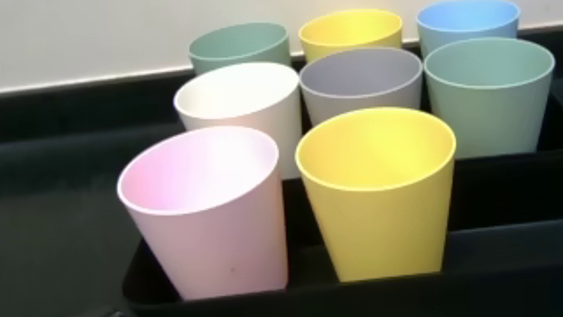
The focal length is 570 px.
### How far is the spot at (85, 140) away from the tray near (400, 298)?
37.0 cm

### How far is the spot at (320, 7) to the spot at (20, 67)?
26.6 cm

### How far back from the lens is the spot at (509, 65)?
34.2 cm

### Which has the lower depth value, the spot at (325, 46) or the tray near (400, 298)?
the tray near (400, 298)

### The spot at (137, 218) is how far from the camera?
26.0 cm

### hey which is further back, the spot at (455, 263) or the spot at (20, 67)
the spot at (20, 67)

